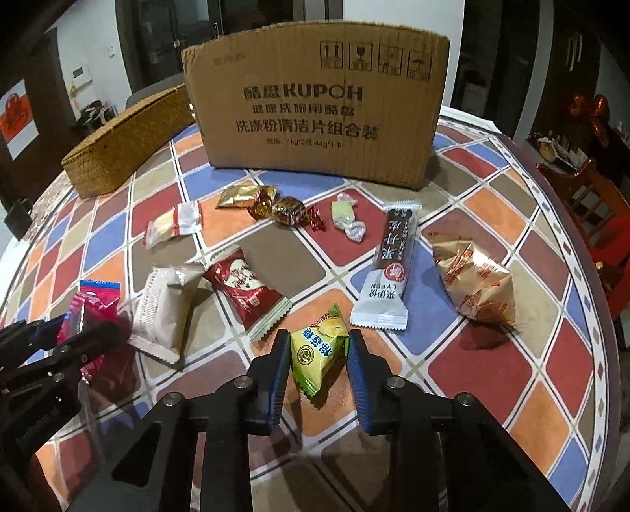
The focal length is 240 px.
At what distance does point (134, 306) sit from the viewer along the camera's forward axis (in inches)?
5.88

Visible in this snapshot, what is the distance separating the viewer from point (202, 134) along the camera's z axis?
0.21 metres

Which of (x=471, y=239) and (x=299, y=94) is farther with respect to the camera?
(x=299, y=94)

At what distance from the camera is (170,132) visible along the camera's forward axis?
1.112 feet

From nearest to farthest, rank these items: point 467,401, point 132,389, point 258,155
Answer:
point 467,401, point 132,389, point 258,155

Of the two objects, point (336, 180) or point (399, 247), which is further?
point (336, 180)

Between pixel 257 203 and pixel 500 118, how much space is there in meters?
3.28

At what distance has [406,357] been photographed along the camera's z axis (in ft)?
0.42

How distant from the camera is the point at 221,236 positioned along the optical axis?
0.613 feet

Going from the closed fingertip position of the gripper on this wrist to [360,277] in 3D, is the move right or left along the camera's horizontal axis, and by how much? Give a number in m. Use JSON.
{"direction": "right", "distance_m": 0.027}

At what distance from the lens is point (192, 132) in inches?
13.83

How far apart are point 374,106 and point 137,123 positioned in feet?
1.20

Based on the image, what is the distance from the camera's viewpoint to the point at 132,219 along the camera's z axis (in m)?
0.21

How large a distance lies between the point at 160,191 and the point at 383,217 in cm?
25.7

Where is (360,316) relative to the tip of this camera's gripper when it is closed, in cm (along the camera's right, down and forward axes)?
(2.3, -1.0, 1.0)

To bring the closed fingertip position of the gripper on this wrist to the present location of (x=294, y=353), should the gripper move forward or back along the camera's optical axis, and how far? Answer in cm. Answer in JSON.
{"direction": "back", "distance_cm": 2.0}

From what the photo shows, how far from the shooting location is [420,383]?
4.66 inches

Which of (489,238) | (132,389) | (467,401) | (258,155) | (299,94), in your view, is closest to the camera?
(467,401)

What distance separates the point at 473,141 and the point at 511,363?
0.38 m

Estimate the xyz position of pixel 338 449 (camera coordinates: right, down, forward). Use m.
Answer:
(0.010, 0.092, 0.101)

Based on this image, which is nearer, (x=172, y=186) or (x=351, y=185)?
(x=351, y=185)

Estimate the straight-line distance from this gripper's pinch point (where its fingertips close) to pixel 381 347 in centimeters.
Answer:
3.6

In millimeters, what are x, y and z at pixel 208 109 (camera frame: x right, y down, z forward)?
(-107, -158, 181)

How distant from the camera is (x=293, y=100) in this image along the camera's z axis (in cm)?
16.5

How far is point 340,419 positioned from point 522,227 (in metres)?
0.25

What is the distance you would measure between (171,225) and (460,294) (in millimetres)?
230

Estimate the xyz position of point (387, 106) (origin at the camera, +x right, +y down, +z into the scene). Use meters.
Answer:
(0.053, -0.127, 0.151)
